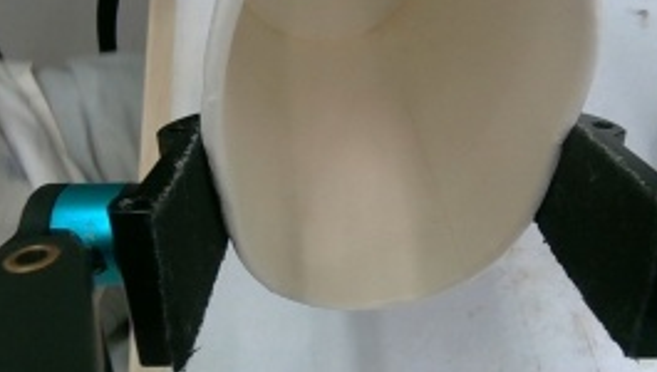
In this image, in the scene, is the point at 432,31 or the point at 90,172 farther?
the point at 90,172

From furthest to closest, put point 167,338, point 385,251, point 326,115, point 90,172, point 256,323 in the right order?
point 90,172 > point 256,323 > point 326,115 > point 385,251 > point 167,338

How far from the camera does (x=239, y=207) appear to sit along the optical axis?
93 mm

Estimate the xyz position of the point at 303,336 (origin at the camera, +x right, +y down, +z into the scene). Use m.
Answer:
(-0.009, 0.058, 0.210)

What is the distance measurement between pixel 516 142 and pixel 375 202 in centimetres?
3.4

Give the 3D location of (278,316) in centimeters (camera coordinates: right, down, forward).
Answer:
(-1.9, 5.1, 21.4)

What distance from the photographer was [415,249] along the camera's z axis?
0.116 m

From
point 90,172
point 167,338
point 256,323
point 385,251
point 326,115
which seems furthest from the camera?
point 90,172

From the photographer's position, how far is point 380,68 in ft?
0.490

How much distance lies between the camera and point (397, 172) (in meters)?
0.129

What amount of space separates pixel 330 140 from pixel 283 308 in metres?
0.103

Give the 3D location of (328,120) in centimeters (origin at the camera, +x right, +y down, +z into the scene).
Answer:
(0.0, -1.7, 13.9)

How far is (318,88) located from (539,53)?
0.063 m

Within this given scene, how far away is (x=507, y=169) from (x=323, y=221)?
40mm

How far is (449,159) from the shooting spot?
12.3cm

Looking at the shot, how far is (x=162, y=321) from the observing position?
0.076 metres

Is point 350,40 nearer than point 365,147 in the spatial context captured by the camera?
No

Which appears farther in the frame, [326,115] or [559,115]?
[326,115]

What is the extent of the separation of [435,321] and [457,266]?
11.0cm

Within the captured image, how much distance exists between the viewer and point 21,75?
14.13 inches

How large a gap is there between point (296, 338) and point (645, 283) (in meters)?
0.153

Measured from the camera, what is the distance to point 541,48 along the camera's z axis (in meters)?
0.097

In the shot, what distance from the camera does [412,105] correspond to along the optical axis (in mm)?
138
